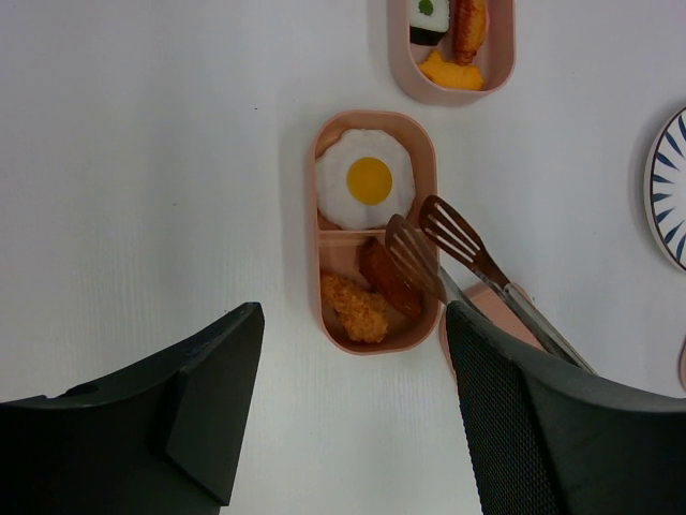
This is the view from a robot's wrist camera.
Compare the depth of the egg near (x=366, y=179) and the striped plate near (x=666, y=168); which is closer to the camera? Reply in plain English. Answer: Looking at the egg near (x=366, y=179) and the striped plate near (x=666, y=168), the camera sits closer to the egg.
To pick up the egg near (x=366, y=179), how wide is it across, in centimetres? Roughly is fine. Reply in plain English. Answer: The true width of the egg near (x=366, y=179) is 8 centimetres.
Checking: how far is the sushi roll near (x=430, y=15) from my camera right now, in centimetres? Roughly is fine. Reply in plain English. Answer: The distance from the camera to the sushi roll near (x=430, y=15) is 35 centimetres.
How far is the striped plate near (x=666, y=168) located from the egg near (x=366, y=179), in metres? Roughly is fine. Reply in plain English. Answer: The 3D distance between the striped plate near (x=666, y=168) and the egg near (x=366, y=179) comes to 0.35 metres.
